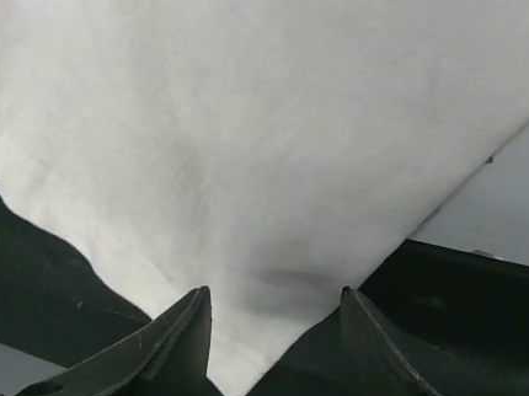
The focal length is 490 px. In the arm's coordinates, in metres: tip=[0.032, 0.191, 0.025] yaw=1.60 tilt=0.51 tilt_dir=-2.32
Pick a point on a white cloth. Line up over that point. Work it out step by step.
White cloth: at (238, 117)
Going straight down, the gripper lands at: (292, 273)
Gap right in the picture ~ -0.018 m
Gap up in the picture ~ 0.051 m
Picture right, in the arm's axes = (cos(yaw), sin(yaw)) = (cos(1.60), sin(1.60)) = (-0.029, 1.000)
Picture up, in the arm's axes = (-sin(yaw), cos(yaw)) = (-1.000, -0.029)
Move = gap right * picture right + gap up * picture up = -0.018 * (-0.029, 1.000) + 0.051 * (-1.000, -0.029) = (-0.050, -0.019) m
Target = tip + move = (0.032, 0.191) + (-0.050, -0.019) = (-0.018, 0.172) m
Length of the move = sqrt((-0.050)**2 + (-0.019)**2) = 0.053 m
Lined up already (within 0.02 m)? 0.053 >= 0.02, so no
